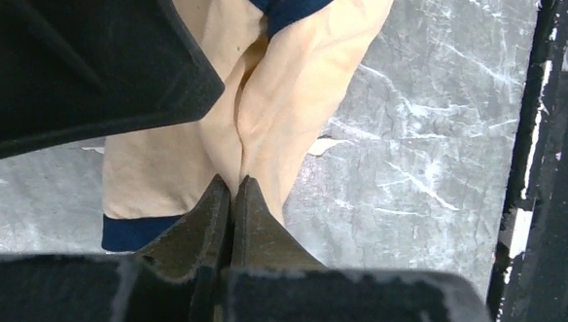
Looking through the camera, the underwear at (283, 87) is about 0.130 m away.
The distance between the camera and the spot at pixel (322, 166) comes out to 0.205 m.
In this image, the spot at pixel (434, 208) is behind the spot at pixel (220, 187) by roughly 0.104 m.
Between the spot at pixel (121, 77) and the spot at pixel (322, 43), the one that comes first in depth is the spot at pixel (121, 77).
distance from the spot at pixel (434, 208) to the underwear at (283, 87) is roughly 0.137 m
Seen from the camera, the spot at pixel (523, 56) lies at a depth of 0.219 m.
